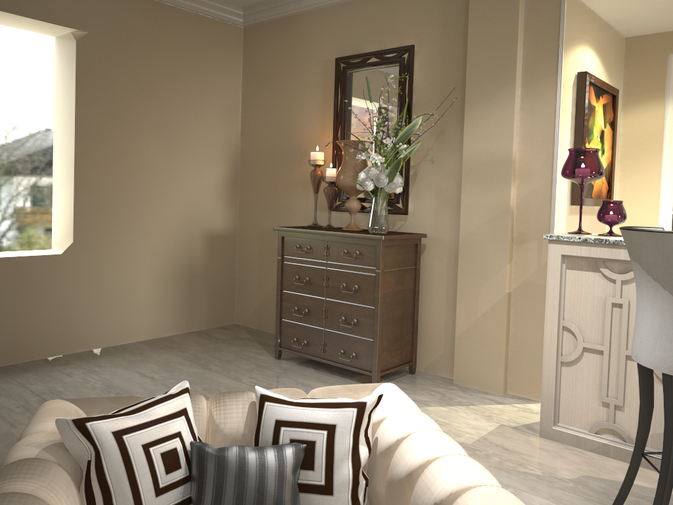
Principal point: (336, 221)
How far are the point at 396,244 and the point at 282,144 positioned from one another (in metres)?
1.41

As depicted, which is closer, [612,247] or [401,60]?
[612,247]

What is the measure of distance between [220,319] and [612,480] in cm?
295

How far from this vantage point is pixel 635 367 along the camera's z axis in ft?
7.49

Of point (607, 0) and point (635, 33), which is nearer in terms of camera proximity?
point (607, 0)

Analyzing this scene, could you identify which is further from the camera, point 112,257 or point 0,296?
point 112,257

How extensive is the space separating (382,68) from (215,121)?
1.37m

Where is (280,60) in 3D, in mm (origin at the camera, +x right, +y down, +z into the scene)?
(-401, -1144, 4151)

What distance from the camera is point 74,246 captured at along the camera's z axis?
3.51 m

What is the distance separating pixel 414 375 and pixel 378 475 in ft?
7.24

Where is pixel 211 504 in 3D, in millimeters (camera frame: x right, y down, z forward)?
(-220, 497, 1021)

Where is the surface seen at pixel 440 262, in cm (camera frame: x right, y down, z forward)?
(59, 23, 332)

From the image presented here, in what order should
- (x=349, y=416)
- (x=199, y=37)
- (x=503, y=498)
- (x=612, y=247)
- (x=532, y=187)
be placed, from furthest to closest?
(x=199, y=37) → (x=532, y=187) → (x=612, y=247) → (x=349, y=416) → (x=503, y=498)

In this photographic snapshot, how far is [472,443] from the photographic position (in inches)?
95.0

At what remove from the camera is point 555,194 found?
2889 mm

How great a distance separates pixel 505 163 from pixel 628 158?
1.18 metres

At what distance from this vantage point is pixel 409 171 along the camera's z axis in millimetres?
3412

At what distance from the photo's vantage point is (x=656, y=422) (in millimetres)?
2238

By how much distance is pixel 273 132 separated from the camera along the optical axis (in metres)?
4.21

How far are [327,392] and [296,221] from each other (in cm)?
276

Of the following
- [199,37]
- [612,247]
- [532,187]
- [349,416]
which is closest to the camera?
[349,416]

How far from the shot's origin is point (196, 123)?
4130mm

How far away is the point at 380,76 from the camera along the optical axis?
358 cm
